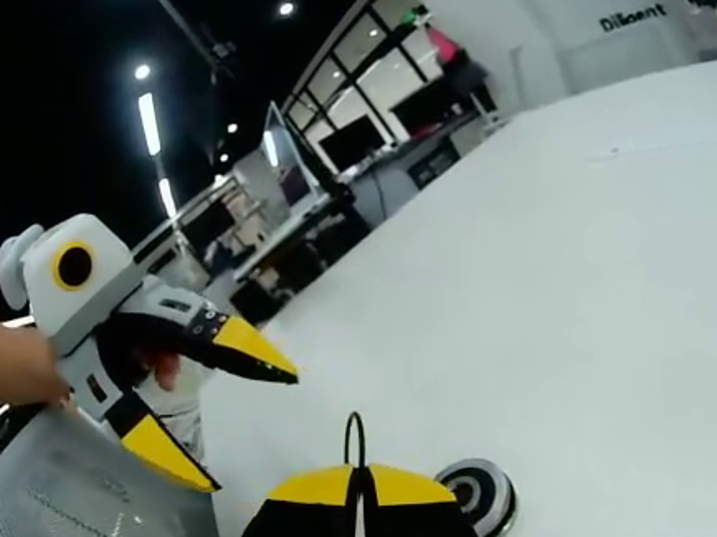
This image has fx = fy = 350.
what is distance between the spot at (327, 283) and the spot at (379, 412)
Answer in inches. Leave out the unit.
14.7
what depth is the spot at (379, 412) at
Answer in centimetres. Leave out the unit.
23.5
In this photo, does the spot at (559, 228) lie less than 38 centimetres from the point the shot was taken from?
Yes
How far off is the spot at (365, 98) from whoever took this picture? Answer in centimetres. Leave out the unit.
350.4
